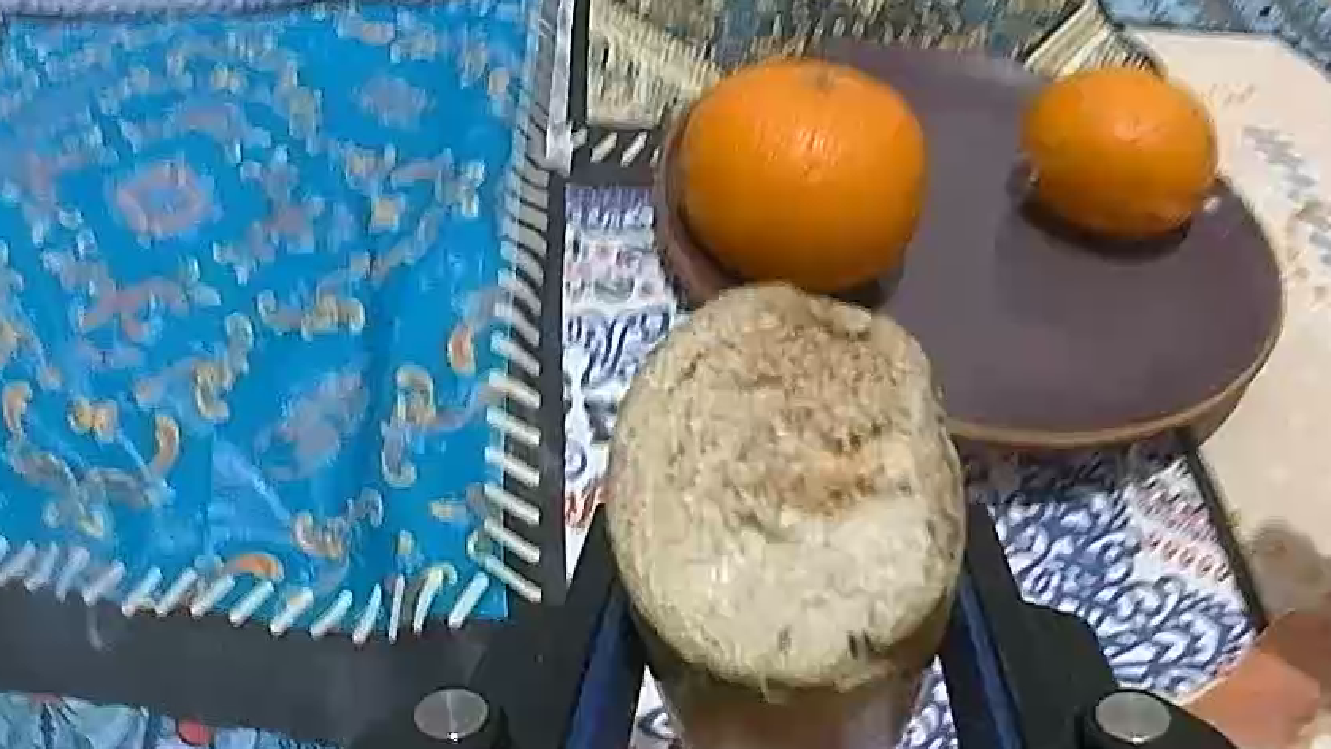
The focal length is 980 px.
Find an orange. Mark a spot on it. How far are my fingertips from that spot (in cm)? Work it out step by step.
Where the fingertips would meet: at (796, 536), depth ≈ 13.1 cm
Orange: at (798, 157), depth ≈ 24.2 cm
Ahead = object depth − fingertip depth = 24.2 − 13.1 = 11.1 cm
Right of the fingertips ≈ 0.0 cm
Down from the fingertips ≈ -6.6 cm
Total distance = √(ahead² + right² + down²) = √(11.1² + 0.0² + (-6.6)²) = 12.9 cm
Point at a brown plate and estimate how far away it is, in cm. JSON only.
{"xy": [1054, 337], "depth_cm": 27.4}
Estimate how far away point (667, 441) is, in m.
0.104
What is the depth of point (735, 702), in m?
0.091
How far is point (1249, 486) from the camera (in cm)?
24.9
